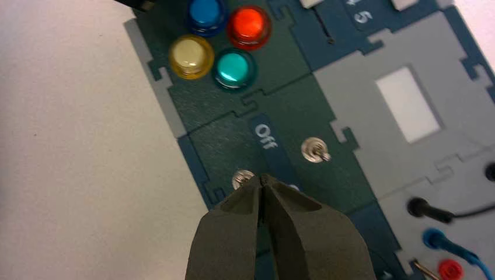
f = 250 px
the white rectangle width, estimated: 2.5 cm.
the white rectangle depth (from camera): 17.2 cm.
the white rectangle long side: 5.0 cm.
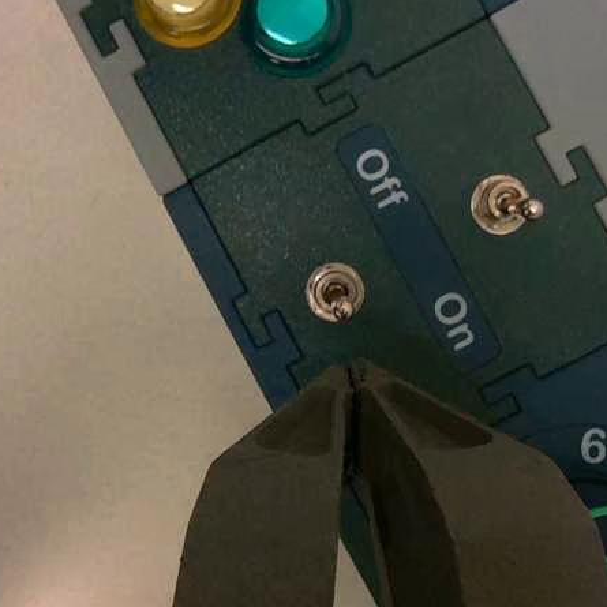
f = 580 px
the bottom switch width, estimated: 1.7 cm.
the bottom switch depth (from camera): 16.7 cm.
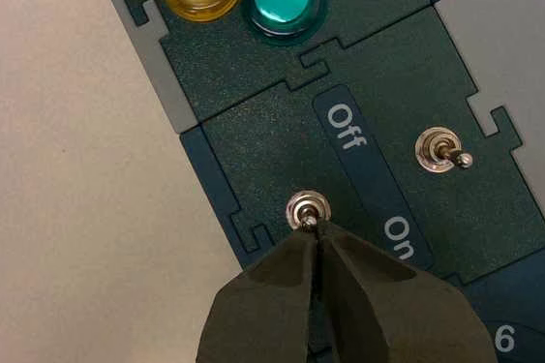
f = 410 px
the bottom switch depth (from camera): 15.7 cm.
